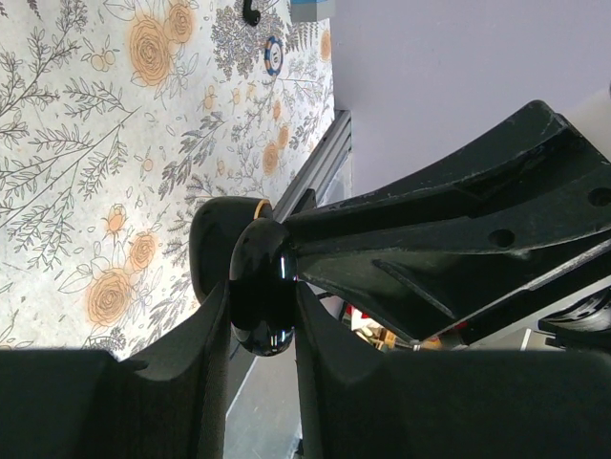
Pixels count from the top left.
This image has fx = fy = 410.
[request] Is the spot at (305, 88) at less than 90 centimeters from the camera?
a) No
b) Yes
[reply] b)
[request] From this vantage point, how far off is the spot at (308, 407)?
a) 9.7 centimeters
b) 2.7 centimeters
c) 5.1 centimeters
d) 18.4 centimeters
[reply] a)
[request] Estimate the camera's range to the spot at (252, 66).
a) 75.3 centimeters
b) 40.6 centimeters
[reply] b)
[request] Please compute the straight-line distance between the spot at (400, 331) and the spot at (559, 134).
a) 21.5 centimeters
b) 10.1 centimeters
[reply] b)
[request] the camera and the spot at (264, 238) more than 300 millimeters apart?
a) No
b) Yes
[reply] a)
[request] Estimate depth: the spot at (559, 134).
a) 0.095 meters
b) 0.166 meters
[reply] b)
